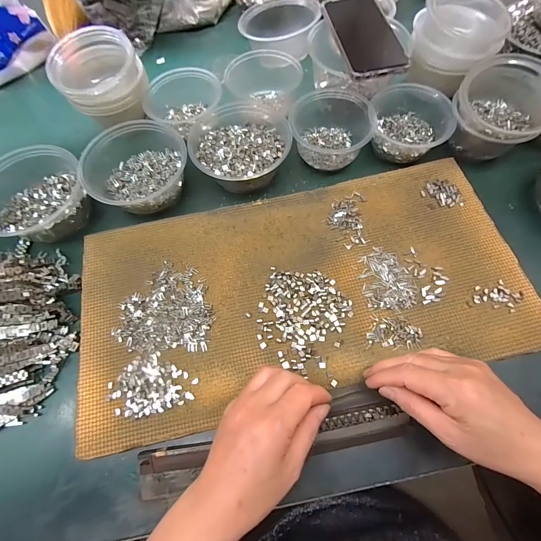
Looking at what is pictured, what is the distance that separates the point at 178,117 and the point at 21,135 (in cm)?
31.3

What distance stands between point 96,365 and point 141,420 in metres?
0.08

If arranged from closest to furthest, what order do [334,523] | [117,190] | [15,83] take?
[334,523], [117,190], [15,83]

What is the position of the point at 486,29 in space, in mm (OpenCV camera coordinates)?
(309, -345, 406)

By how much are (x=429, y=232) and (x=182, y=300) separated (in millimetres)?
323

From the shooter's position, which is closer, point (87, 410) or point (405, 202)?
point (87, 410)

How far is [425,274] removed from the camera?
0.34 meters

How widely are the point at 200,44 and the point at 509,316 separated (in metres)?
0.68

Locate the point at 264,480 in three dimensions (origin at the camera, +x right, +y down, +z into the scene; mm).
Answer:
(-4, 154, 207)

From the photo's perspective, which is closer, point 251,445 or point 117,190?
point 251,445

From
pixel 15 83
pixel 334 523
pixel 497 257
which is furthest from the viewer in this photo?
pixel 15 83

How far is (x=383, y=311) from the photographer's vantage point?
12.91 inches

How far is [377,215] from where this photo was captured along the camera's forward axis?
0.38 m

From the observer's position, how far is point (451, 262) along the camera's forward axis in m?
0.35

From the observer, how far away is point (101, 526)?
27.2 cm

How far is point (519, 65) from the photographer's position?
36.2 cm

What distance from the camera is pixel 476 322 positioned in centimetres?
32.0

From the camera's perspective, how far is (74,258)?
38.3cm

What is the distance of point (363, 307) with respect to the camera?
0.33 m

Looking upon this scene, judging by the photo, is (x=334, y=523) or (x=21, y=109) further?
(x=21, y=109)

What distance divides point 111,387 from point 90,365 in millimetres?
39

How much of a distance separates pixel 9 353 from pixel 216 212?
0.921 feet

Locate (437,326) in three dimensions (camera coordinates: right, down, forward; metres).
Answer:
(0.189, 0.063, 0.321)
